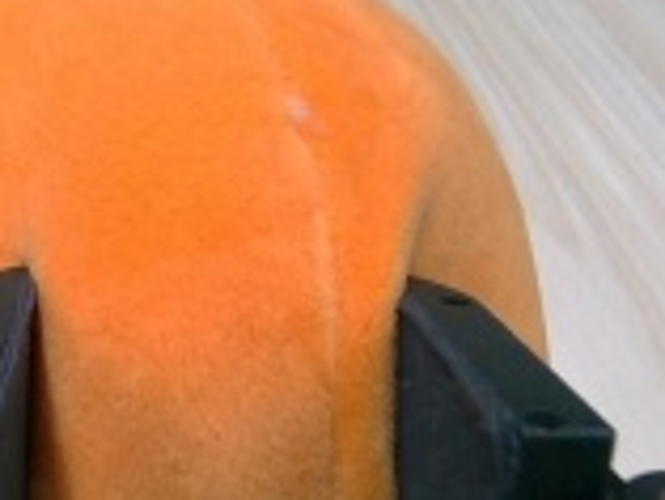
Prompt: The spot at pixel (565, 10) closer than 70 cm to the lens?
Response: Yes

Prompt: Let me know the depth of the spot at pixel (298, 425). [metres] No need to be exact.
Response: 0.08 m

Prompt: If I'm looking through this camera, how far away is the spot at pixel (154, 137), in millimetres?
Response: 94 mm

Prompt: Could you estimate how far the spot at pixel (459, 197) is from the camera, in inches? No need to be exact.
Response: 5 in

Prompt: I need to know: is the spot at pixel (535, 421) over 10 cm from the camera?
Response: No

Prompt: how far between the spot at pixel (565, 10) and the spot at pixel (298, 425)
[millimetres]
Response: 263 mm

